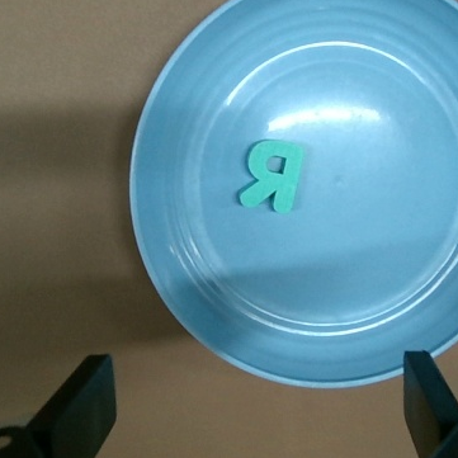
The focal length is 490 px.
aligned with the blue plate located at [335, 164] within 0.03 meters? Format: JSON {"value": false}
